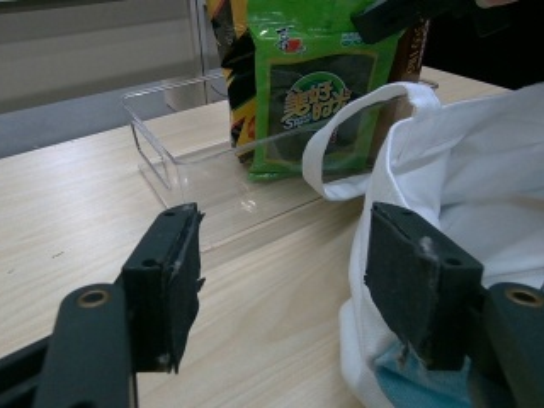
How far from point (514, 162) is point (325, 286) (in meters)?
0.160

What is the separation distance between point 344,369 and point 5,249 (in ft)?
0.890

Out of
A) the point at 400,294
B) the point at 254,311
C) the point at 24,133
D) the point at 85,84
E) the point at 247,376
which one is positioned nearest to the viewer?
the point at 400,294

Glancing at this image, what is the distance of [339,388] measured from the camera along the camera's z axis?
0.663ft

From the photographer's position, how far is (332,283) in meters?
0.262

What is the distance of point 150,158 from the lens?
39.6cm

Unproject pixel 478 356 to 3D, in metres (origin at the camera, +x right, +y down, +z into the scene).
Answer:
(0.039, 0.029, 0.071)

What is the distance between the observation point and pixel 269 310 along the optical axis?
0.242 meters

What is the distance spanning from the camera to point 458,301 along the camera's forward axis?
0.242 ft

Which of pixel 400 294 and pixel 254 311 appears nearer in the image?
pixel 400 294

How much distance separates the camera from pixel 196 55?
5.316 ft

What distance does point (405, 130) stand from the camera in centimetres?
17.8

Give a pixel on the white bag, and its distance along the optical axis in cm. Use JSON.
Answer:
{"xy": [492, 170], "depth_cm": 27.2}

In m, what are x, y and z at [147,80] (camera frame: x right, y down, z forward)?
(-0.541, -0.533, 1.567)

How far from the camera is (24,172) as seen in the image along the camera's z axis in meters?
0.376

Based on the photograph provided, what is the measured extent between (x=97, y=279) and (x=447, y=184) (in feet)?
0.857

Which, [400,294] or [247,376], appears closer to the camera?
[400,294]

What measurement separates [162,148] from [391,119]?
0.202m
